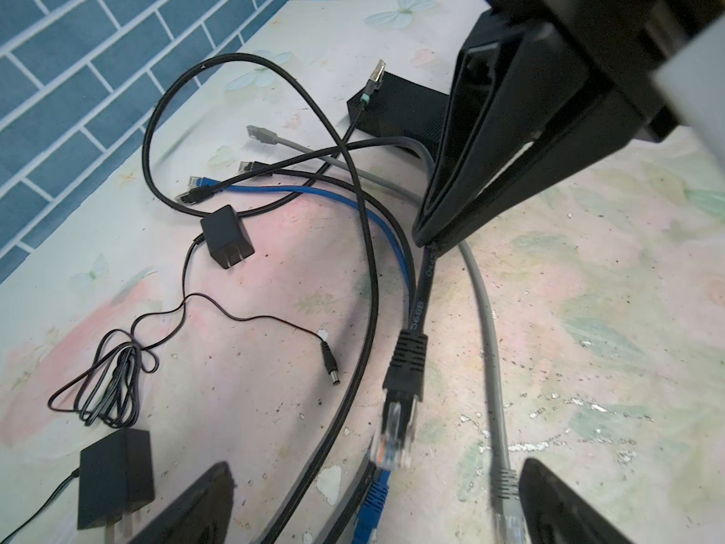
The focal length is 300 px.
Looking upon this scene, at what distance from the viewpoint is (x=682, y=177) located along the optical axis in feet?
0.85

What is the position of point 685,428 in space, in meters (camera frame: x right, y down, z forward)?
(0.197, 0.088, 0.170)

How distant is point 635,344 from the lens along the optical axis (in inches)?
7.87

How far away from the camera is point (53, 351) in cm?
30.8

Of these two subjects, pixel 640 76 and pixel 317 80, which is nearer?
pixel 640 76

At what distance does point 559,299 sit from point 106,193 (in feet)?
1.78

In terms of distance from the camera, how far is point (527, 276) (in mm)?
242

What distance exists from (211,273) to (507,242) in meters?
0.28

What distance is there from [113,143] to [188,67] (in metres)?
0.17

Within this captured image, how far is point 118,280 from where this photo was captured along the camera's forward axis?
0.34m

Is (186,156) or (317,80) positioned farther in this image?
(317,80)

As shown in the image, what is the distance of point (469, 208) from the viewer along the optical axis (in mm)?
127

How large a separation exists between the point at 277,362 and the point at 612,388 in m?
0.24

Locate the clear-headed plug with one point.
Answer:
[392, 438]

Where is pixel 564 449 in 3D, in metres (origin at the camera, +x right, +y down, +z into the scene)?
(0.127, 0.104, 0.177)

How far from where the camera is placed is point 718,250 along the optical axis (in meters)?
0.22

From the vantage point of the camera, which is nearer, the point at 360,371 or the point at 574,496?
the point at 574,496

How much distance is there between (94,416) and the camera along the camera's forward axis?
23.2 cm
